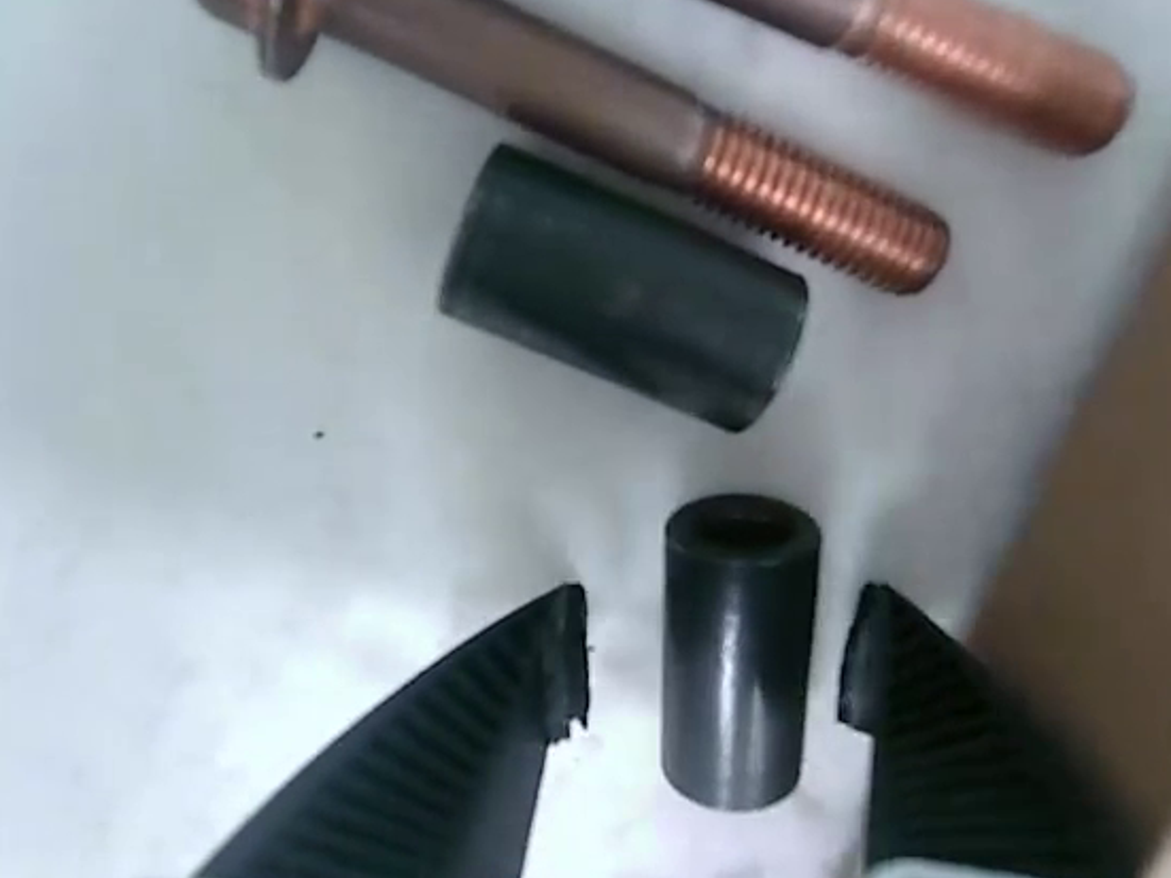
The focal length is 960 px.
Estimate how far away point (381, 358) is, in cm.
13.0
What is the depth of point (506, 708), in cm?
10.8
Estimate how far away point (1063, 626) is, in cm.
13.1
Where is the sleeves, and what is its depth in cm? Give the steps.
Pixel: (625, 290)
Edge pixels: (461, 223), (791, 364)
Size in the image = √((791 − 461)² + (364 − 223)²) = 359 px
Physical size ≈ 4.3 cm
Distance = focal length × physical size ÷ size in the image = 960 × 4.3 ÷ 359 = 11.5 cm
